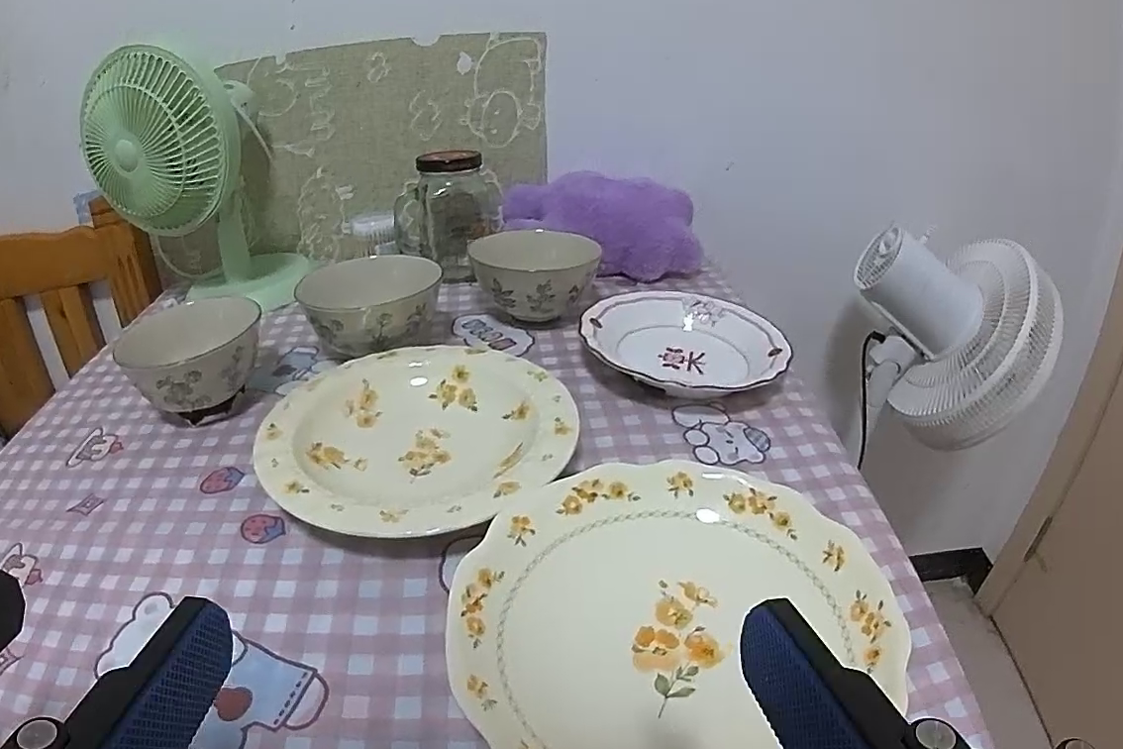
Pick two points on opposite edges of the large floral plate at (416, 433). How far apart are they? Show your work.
Actual span ~ 20.4 cm
Edge pixels: (252, 462), (579, 423)
Apparent span = sqrt((579 - 252)**2 + (462 - 423)**2) = 329 px
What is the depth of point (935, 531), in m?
1.039
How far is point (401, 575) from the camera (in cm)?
32.3
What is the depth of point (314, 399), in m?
0.418
